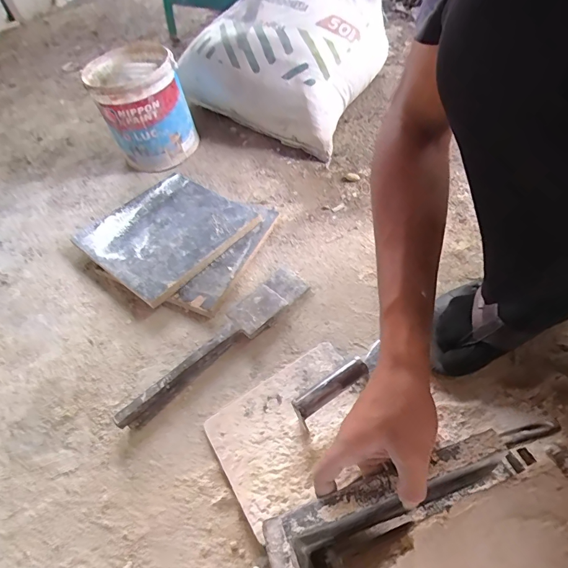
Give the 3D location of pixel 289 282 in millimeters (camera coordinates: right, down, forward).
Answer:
(9, -2, 606)

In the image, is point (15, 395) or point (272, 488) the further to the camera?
point (15, 395)

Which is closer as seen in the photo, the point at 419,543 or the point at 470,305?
the point at 419,543

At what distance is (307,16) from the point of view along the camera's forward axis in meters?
0.780

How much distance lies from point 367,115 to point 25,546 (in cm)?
97.1

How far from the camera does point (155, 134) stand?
76.2 centimetres

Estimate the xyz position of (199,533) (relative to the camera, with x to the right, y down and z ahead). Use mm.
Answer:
(-94, 280, 425)

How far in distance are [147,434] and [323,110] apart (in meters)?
0.660

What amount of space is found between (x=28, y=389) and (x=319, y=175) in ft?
2.068

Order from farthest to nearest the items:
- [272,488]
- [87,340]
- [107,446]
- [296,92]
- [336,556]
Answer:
[296,92]
[87,340]
[107,446]
[272,488]
[336,556]

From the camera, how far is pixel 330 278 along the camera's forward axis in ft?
2.029

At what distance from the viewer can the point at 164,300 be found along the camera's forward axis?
0.592 m

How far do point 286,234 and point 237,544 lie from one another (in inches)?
18.57

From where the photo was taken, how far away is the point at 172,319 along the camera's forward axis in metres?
0.595

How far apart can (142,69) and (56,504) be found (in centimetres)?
71.2

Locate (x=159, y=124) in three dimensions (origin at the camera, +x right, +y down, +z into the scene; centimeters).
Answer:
(-25.1, -32.1, 76.0)

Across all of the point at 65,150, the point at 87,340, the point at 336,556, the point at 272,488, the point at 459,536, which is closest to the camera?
the point at 459,536

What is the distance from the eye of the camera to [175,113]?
0.776 metres

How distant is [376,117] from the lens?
89.2 centimetres

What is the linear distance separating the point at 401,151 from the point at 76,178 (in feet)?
2.416

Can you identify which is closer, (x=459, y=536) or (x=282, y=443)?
(x=459, y=536)

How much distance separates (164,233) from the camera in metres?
0.669

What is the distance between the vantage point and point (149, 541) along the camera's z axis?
42.6 centimetres
